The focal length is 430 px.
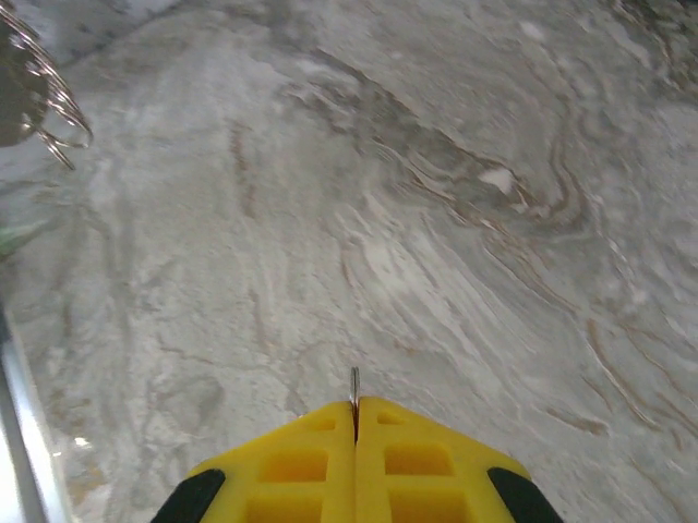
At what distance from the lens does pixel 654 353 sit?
0.614 feet

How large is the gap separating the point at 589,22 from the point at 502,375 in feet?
1.032

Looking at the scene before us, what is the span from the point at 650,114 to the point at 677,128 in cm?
1.8

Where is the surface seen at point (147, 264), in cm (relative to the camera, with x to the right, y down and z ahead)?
(-13.8, 0.2, 28.8)

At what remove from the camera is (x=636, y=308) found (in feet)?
0.658

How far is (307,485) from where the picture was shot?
0.060m

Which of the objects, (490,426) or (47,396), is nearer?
(490,426)

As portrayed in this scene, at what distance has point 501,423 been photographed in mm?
184

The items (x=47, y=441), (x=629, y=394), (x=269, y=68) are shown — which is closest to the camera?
(x=629, y=394)

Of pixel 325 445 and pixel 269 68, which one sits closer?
pixel 325 445

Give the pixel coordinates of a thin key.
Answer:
[354,387]

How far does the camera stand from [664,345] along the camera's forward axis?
0.617 feet

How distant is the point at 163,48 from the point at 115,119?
5.19 inches

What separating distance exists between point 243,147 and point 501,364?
25.5 centimetres

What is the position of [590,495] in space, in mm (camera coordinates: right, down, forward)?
(93, 90, 163)

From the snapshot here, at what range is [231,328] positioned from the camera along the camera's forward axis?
0.243 m

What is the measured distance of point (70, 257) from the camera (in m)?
0.309

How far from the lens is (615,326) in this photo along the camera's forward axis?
0.198m
